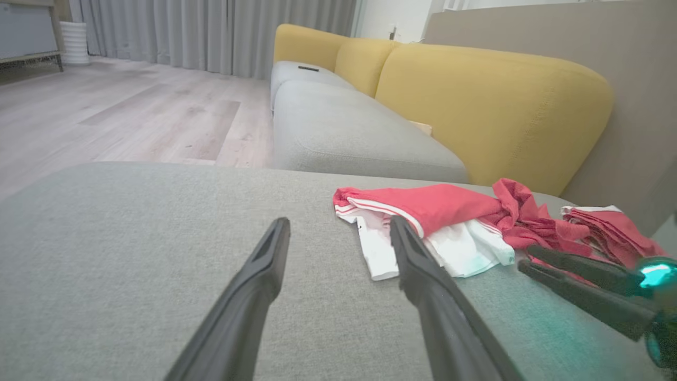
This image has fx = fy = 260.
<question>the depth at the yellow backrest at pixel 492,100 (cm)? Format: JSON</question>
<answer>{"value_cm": 78.8}</answer>
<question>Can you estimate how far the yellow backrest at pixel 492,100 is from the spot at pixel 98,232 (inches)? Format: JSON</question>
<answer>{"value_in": 37.7}</answer>
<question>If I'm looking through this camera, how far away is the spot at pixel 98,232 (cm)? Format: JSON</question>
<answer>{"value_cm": 24.2}</answer>
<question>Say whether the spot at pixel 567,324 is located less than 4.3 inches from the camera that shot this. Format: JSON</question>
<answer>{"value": false}</answer>
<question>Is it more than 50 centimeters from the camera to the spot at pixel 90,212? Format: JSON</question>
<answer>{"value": false}</answer>
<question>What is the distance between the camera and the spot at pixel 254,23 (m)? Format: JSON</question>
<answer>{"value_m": 3.056}</answer>
